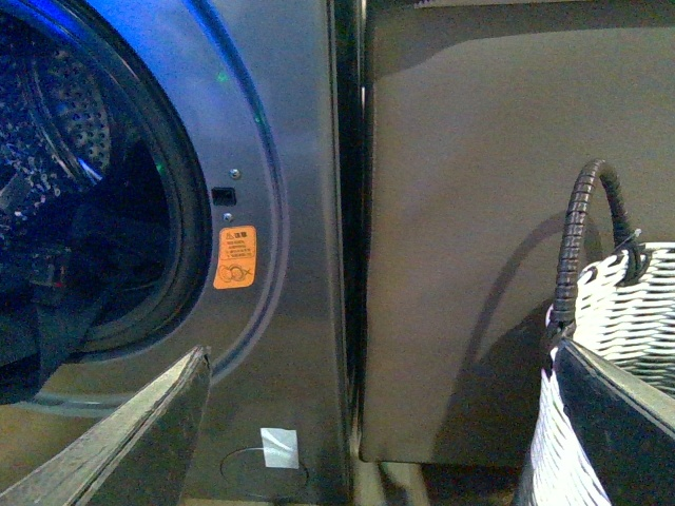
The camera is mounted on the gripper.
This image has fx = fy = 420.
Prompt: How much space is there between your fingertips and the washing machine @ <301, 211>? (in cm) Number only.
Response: 23.6

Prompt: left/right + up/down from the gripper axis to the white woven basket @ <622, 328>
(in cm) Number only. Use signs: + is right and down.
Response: 23.8, 16.4

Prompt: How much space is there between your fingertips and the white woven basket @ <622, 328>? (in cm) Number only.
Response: 35.6

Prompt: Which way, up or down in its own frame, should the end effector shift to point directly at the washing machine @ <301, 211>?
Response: down

